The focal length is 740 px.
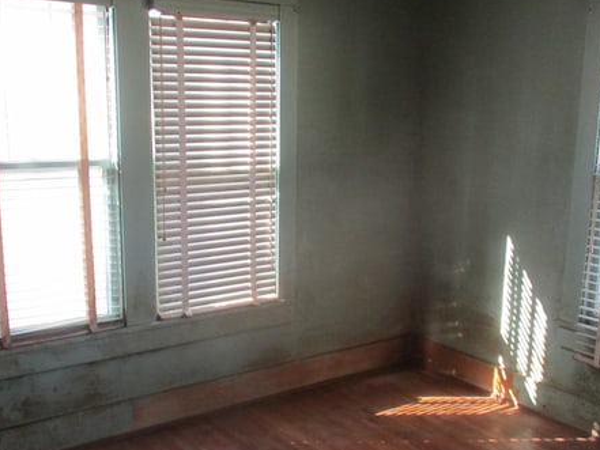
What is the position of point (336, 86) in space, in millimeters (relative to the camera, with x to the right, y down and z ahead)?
(220, -824, 4428)

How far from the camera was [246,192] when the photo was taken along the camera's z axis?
13.5 ft

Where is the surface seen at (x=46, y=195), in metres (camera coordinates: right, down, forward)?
(-1.18, -0.14, 3.49)

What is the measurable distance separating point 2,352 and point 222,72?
5.78 ft

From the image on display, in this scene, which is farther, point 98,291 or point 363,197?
point 363,197

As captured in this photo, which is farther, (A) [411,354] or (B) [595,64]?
(A) [411,354]

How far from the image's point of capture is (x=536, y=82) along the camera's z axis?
13.5ft

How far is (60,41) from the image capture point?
345 centimetres

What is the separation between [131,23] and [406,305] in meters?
2.56

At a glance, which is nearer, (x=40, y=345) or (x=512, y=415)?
(x=40, y=345)

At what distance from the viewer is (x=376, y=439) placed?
3867 mm

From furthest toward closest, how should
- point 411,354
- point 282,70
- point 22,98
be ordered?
1. point 411,354
2. point 282,70
3. point 22,98

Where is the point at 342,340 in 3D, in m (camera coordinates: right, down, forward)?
(0.27, 0.75, 4.71)

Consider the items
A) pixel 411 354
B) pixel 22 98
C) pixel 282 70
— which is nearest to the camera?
pixel 22 98

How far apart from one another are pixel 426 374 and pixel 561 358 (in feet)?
3.33

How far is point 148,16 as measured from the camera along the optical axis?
366 cm

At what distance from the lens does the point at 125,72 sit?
3618 mm

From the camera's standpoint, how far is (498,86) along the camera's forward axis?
14.3 feet

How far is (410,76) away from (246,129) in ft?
4.22

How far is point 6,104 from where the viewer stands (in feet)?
11.0

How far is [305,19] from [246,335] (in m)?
1.83

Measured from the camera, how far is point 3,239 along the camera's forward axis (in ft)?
11.2

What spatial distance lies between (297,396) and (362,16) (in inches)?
91.4
